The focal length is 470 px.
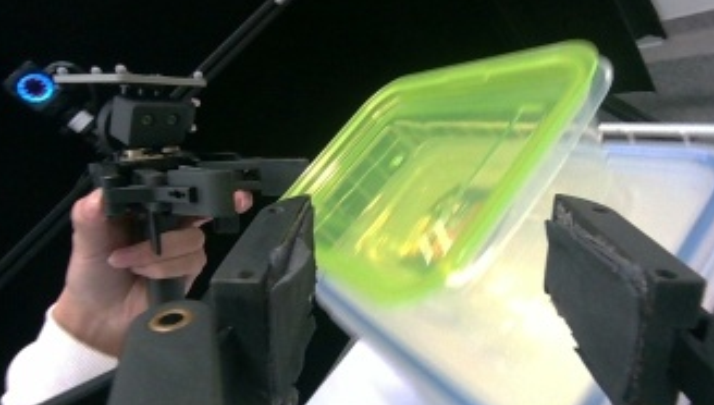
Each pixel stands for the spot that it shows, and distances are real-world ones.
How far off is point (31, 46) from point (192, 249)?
94.6cm

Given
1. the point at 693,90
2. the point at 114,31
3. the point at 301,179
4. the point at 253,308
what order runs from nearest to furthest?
the point at 253,308 < the point at 301,179 < the point at 114,31 < the point at 693,90

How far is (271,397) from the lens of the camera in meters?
0.075

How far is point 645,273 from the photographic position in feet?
0.218

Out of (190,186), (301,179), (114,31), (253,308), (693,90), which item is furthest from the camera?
(693,90)

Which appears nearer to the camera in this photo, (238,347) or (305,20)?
(238,347)

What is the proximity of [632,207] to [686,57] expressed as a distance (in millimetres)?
1745

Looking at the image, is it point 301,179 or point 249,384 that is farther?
point 301,179

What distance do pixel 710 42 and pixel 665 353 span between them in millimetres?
1836

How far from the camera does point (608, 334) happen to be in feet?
0.251

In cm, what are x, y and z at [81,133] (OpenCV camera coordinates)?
(-59.0, -14.7, 105.9)

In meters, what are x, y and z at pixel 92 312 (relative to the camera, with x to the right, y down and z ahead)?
(-0.178, 0.075, 0.332)

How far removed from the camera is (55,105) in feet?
3.363

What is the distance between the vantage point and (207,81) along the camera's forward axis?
110.7 centimetres

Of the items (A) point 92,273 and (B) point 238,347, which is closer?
(B) point 238,347

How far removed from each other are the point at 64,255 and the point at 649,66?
6.026 ft

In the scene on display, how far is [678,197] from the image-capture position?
0.494ft

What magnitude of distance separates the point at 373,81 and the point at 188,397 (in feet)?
4.272

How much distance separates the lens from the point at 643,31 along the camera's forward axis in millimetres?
1581

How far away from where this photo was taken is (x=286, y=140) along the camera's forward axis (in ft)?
4.031

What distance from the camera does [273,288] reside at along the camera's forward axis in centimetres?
7.3

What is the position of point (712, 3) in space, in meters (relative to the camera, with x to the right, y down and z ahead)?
(1.137, -0.637, 1.423)

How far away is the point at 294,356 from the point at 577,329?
0.053 meters
